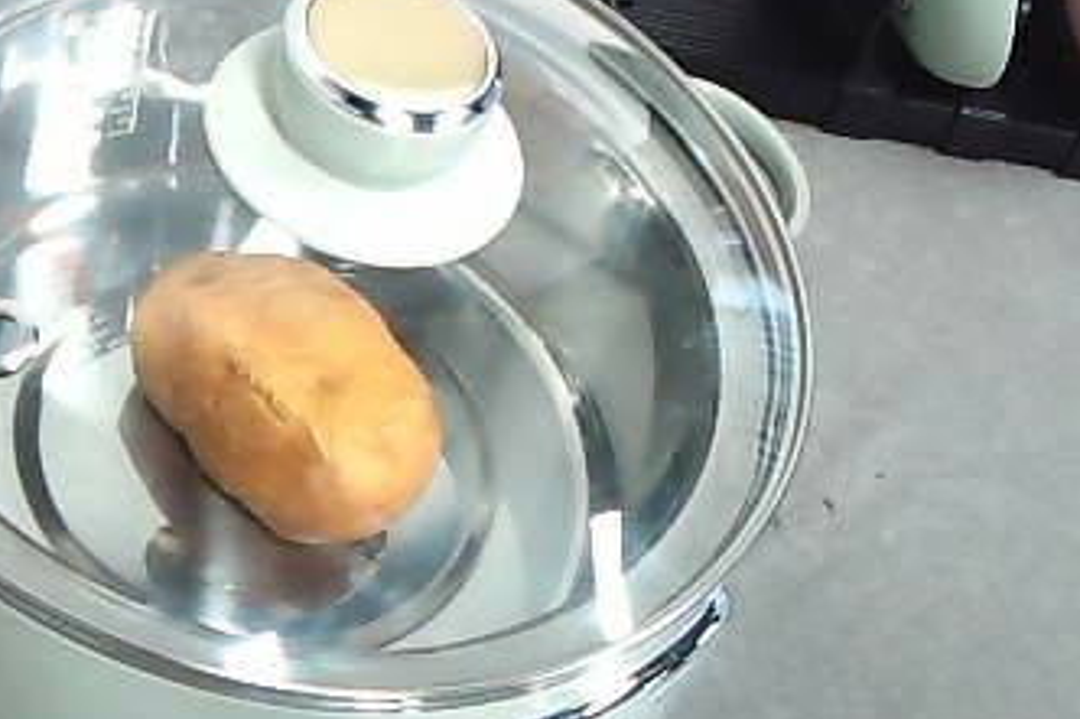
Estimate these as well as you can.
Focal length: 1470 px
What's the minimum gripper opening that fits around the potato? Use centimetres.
5.9 centimeters

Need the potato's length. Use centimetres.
8.9 centimeters

